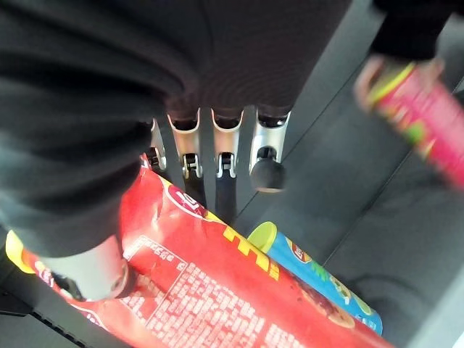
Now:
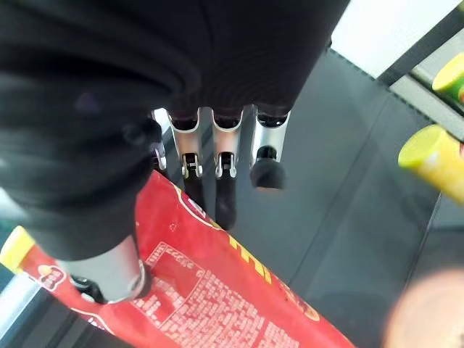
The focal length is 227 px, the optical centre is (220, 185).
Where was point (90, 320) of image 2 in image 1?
on the gripper
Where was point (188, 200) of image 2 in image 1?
moved
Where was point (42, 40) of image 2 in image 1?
on the gripper
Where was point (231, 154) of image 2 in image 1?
on the gripper
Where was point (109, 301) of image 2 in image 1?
on the gripper
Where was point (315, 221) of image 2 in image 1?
[325, 90]
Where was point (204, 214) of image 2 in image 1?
moved
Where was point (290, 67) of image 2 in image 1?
on the gripper
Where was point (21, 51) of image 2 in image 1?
on the gripper
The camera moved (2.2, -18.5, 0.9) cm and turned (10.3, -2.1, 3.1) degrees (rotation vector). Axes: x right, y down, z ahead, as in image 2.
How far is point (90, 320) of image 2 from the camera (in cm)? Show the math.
In image 1: it moves with the camera, so can't triangulate
Estimated depth ≈ 10.4 cm
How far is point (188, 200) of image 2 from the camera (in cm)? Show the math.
In image 1: it moved, so can't triangulate
Estimated depth ≈ 12.9 cm
